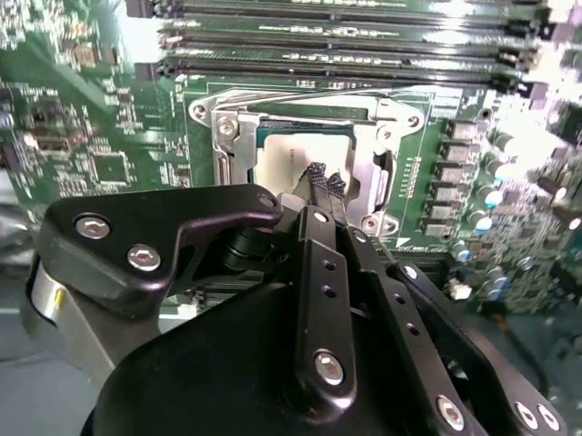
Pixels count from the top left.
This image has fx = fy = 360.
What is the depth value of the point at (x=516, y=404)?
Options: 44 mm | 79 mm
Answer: 79 mm
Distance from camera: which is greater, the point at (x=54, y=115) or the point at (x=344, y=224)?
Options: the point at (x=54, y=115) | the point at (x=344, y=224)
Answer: the point at (x=54, y=115)
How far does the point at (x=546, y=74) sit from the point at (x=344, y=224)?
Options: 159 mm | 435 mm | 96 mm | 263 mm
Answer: 96 mm
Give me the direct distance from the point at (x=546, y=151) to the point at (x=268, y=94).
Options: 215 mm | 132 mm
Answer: 132 mm
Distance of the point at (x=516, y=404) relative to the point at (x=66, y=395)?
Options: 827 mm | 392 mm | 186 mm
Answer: 186 mm
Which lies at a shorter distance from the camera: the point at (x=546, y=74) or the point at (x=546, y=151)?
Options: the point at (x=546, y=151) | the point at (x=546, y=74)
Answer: the point at (x=546, y=74)
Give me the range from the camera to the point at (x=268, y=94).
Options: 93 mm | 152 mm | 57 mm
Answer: 152 mm
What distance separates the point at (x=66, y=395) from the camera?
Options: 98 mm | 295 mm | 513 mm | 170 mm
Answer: 170 mm
